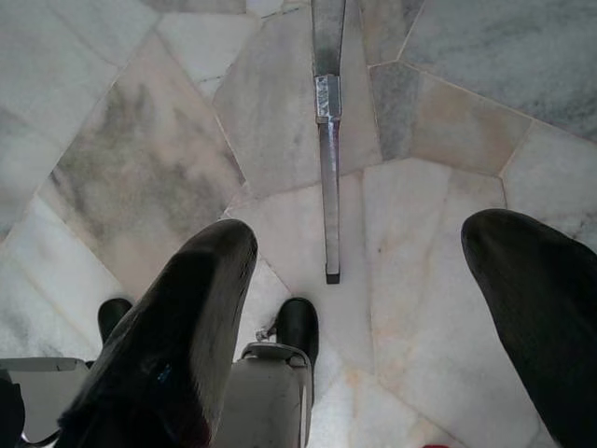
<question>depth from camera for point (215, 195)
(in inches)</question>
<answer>Roughly 25.9 in.</answer>
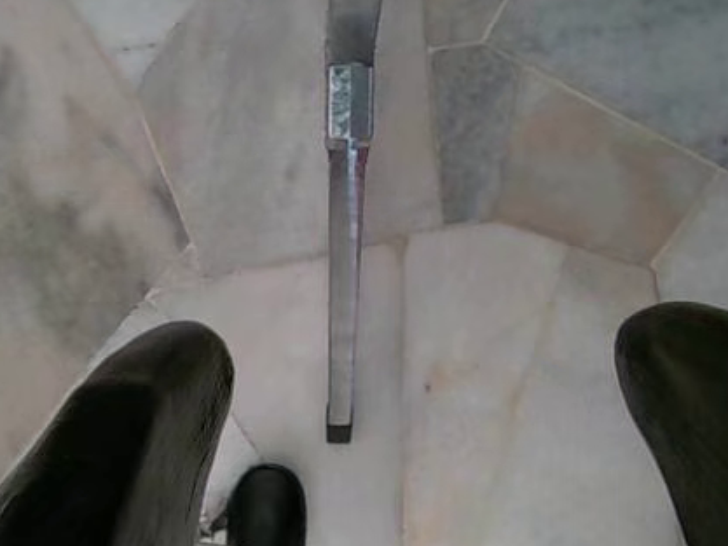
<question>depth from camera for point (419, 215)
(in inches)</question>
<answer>Roughly 26.3 in.</answer>
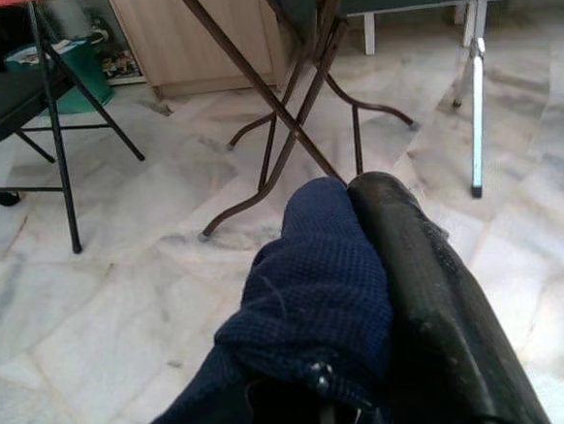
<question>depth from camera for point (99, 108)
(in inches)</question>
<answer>Roughly 46.8 in.</answer>
